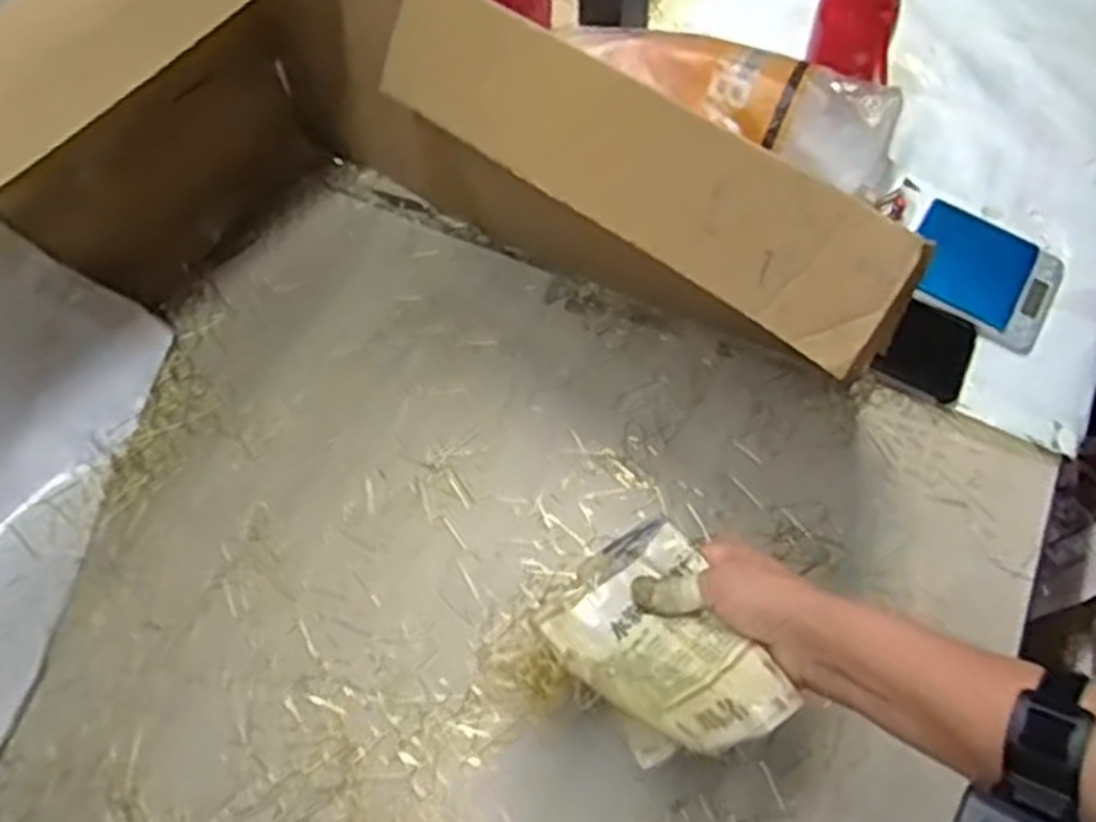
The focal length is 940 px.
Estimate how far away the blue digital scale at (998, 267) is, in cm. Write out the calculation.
Edge pixels: (917, 225), (1056, 293)
Physical size ≈ 13.1 cm
Apparent size = sqrt((1056 - 917)^2 + (293 - 225)^2) = 155 px
Distance from the camera = focal length * physical size / apparent size = 940 * 13.1 / 155 = 79.4 cm
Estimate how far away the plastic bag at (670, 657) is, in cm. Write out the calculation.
Edge pixels: (612, 542), (752, 740)
Physical size ≈ 13.4 cm
Apparent size = sqrt((752 - 612)^2 + (740 - 542)^2) = 242 px
Distance from the camera = focal length * physical size / apparent size = 940 * 13.4 / 242 = 52.0 cm
